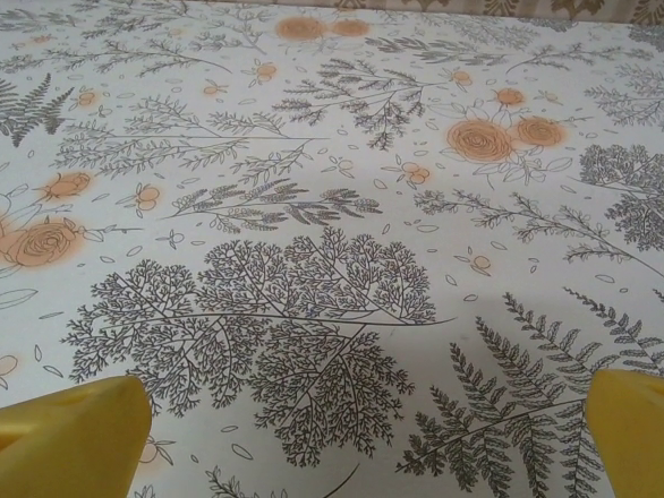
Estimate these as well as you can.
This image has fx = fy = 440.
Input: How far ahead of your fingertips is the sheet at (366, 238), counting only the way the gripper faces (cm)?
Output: 12.8
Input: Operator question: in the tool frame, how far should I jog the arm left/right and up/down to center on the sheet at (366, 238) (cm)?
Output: right: 0.1; down: 2.7
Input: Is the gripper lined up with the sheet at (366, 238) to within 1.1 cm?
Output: No
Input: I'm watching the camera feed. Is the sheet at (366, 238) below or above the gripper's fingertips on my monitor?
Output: Above
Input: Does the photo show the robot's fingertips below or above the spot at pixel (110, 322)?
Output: Below
